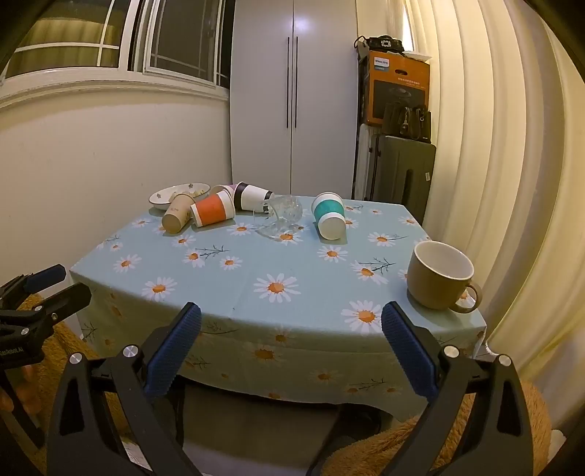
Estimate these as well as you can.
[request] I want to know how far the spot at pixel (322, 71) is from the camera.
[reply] Approximately 1.309 meters
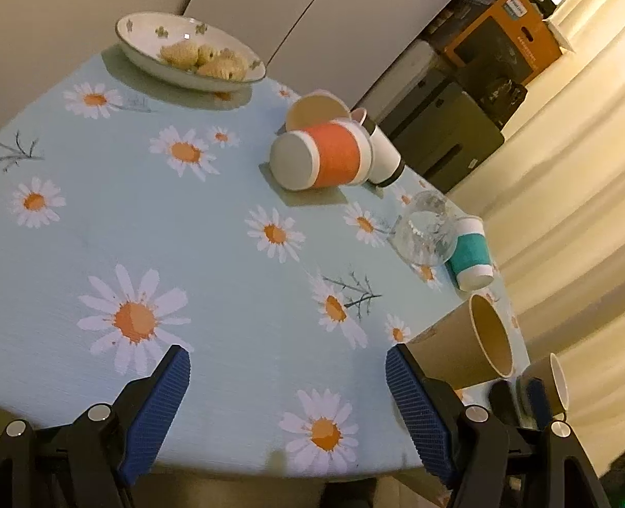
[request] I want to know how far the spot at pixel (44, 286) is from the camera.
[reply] Approximately 0.123 meters
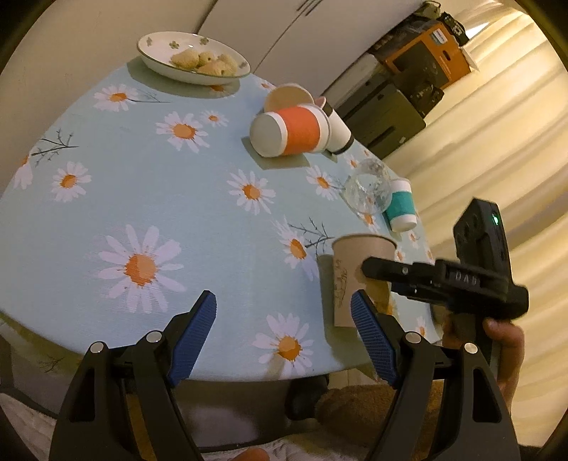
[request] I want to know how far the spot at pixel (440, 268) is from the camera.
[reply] Approximately 0.129 meters
